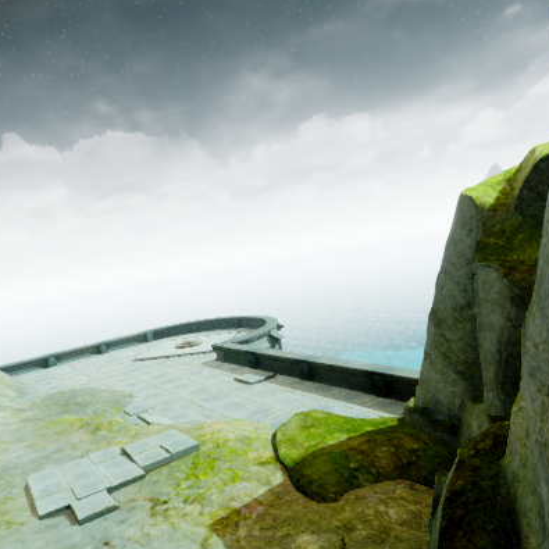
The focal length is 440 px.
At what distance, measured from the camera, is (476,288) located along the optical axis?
863 cm

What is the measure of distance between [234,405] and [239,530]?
28.2 ft

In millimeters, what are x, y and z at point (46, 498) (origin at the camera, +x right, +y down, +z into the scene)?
(-5146, 5063, 9152)

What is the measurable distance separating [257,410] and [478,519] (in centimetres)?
1079

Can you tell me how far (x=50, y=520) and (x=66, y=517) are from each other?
12.8 inches

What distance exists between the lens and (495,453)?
569cm

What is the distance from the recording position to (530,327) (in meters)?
5.13

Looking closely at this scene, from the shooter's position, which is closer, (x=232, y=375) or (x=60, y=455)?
(x=60, y=455)

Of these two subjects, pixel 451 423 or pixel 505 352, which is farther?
pixel 451 423

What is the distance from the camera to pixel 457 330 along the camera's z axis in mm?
10057

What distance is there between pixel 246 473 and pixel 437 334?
5.28m

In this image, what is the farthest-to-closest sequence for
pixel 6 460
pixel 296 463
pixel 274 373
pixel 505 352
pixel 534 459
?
pixel 274 373, pixel 6 460, pixel 296 463, pixel 505 352, pixel 534 459

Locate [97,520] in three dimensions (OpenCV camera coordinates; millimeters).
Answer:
(-3582, 4993, 8333)

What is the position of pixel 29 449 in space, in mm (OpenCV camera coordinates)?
(-7546, 5416, 12507)

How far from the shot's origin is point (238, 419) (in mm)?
13569

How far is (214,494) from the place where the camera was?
8875 mm

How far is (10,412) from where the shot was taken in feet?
54.4

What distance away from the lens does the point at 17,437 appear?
13663mm

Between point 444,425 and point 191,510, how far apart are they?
5.73m

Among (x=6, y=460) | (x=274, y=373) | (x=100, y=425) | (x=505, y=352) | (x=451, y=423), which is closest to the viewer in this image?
(x=505, y=352)

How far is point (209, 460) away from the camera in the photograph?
34.2ft

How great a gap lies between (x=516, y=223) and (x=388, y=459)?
5126mm

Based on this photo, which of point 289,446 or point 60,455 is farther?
point 60,455
